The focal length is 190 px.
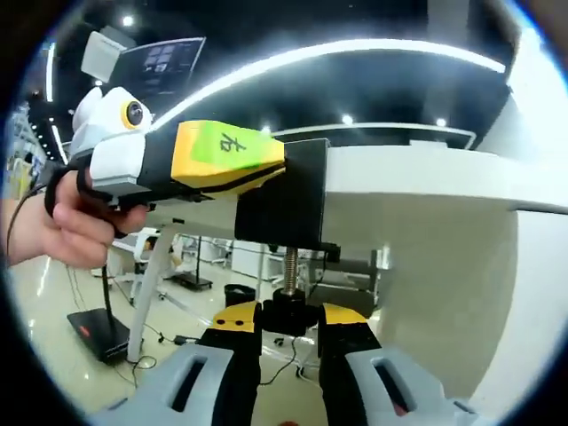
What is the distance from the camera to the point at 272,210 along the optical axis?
3.59 inches

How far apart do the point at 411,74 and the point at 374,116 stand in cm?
111.0

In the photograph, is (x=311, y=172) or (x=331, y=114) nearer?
(x=311, y=172)

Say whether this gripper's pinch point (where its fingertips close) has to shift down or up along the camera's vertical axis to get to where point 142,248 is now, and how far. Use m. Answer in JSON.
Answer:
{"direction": "down", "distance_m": 0.182}

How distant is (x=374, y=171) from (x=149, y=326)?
1340 millimetres

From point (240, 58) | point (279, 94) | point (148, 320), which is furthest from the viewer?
point (279, 94)

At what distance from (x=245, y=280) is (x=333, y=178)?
2530 mm

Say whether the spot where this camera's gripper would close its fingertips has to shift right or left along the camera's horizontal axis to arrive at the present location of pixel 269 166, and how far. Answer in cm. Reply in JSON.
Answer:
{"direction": "left", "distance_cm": 2.1}

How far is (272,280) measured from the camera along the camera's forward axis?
8.674 feet

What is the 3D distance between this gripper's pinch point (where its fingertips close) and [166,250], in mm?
625

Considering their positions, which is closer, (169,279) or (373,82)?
(169,279)

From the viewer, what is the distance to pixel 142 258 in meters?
1.007

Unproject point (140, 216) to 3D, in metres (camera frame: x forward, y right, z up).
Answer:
(0.088, -0.094, -0.001)

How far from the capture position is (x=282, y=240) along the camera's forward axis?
87mm

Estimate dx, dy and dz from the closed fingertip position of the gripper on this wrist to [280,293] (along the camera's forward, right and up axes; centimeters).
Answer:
(-2.6, -1.8, 0.9)

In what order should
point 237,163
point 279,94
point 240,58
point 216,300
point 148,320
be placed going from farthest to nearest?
1. point 279,94
2. point 240,58
3. point 216,300
4. point 148,320
5. point 237,163

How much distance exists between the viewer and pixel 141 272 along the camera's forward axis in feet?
3.718

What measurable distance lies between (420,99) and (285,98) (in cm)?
224.1

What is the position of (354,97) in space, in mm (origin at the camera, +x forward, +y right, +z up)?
(2415, 977, 1830)

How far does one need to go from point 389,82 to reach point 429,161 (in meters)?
3.004

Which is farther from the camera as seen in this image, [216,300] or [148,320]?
[216,300]

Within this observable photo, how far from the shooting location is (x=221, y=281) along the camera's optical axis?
2111 mm

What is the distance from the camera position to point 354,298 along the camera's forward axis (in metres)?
0.916

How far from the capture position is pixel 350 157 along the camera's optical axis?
83mm

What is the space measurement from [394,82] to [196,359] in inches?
123.17

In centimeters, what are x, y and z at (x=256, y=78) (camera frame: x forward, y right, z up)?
(222.8, -52.6, 201.5)

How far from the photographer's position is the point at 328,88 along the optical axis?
2336 mm
